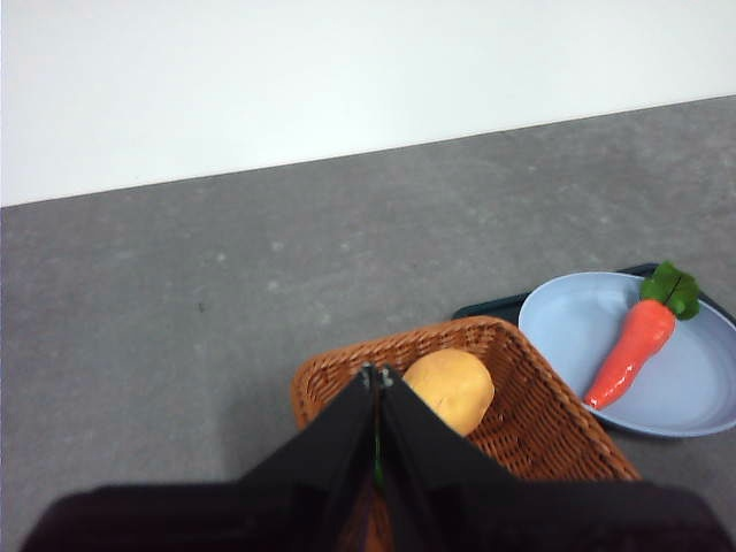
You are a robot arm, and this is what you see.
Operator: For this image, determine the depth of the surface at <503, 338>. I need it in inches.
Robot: The camera is 17.2 in from the surface at <503, 338>.
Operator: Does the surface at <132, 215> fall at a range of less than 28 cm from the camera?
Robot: No
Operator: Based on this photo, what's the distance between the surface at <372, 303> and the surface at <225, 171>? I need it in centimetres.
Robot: Roughly 35.2 cm in a straight line.
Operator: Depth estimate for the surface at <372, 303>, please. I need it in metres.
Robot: The surface at <372, 303> sits about 0.556 m away.
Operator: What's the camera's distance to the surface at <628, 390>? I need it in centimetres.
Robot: 46.3 cm from the camera.
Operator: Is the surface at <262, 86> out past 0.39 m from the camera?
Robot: Yes
